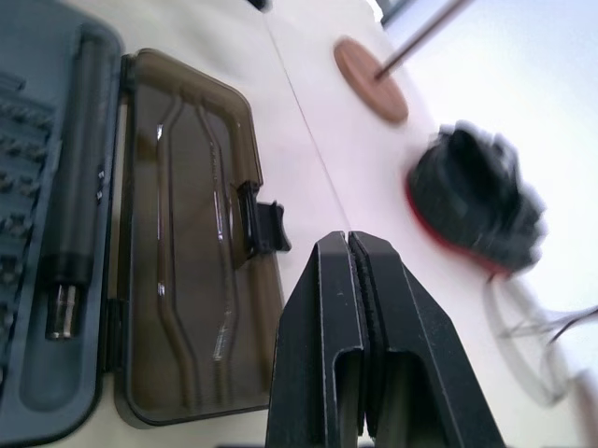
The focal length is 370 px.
[request] Depth reading at point 64,275 (inches)? No need to be exact. Answer in JSON.
[reply] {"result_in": 6}
[request] Depth reading at point 207,161 (inches)? No need to be exact. Answer in JSON.
[reply] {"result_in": 9}
[request] Depth reading at point 74,155 (inches)? No need to be exact. Answer in JSON.
[reply] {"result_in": 7}
[request] Depth reading at point 311,161 (inches)? No need to be exact. Answer in JSON.
[reply] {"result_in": 14}
[request] Depth reading at point 497,181 (inches)? No need to be exact. Answer in JSON.
[reply] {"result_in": 16}
[request] Depth reading at point 43,169 (inches)? No need to be exact. Answer in JSON.
[reply] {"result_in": 6}
[request] What's the straight distance from point 364,415 over to point 74,155 (inches)? No need to be exact. Answer in JSON.
[reply] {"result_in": 7}
